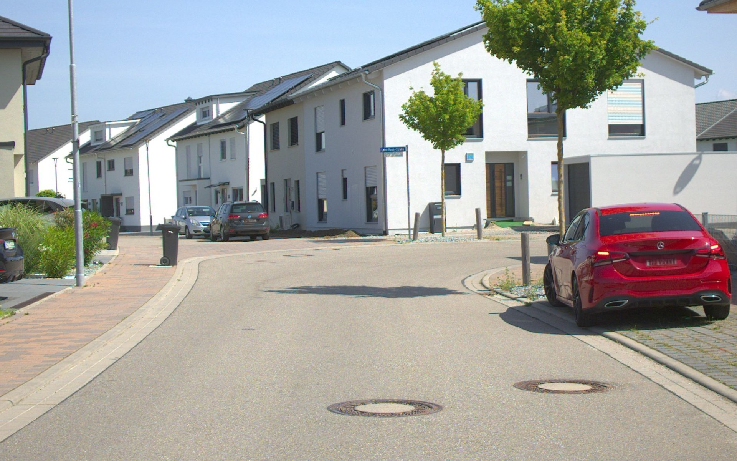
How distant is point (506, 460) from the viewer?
7929 millimetres

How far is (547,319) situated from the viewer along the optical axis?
17.1 m

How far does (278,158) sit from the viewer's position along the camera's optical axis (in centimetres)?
6579

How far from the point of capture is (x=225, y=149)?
256 feet

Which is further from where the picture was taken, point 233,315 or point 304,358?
point 233,315

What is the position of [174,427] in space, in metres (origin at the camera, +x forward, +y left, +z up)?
(8.93, 1.30, -1.36)

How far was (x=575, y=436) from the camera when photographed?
8.79 meters

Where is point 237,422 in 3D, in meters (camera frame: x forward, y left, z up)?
(9.26, 0.90, -1.37)

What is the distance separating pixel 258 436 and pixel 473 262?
22237mm

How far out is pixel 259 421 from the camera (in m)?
9.19

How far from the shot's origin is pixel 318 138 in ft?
192

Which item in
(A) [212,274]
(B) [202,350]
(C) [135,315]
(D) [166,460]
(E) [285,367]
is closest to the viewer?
(D) [166,460]

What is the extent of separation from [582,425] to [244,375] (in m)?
3.53

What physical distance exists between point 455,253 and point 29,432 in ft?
83.6

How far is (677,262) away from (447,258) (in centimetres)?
1757

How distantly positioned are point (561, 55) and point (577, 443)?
12.8 meters

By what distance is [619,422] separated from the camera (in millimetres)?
9268

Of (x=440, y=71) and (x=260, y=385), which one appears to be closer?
(x=260, y=385)

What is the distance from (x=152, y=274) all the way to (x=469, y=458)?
18.5 metres

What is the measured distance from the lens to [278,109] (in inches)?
2506

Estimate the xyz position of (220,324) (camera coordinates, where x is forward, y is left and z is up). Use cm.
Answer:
(1632, 180, -121)

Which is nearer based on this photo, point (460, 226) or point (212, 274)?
point (212, 274)

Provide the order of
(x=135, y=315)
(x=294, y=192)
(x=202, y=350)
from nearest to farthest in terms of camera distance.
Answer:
(x=202, y=350) → (x=135, y=315) → (x=294, y=192)
